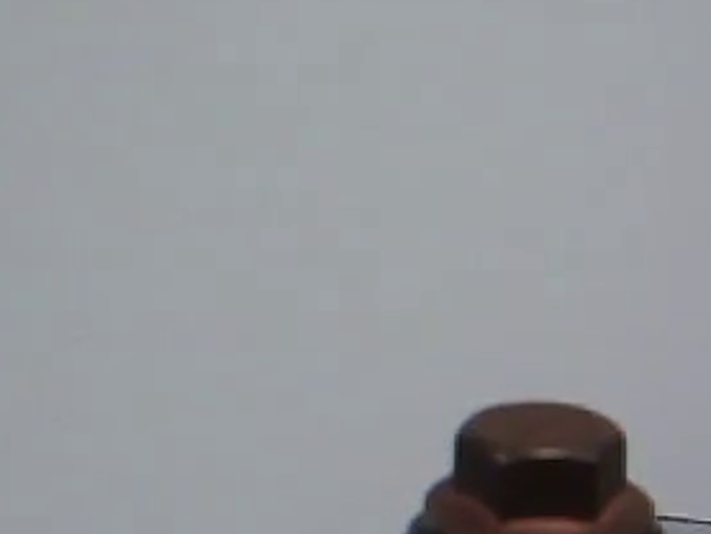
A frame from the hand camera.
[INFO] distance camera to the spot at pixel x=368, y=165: 589mm
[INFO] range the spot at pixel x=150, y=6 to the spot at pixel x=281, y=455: 216mm
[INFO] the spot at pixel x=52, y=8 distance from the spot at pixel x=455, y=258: 217mm
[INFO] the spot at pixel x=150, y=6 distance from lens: 599mm
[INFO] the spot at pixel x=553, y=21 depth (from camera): 576mm
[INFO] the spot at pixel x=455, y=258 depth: 586mm
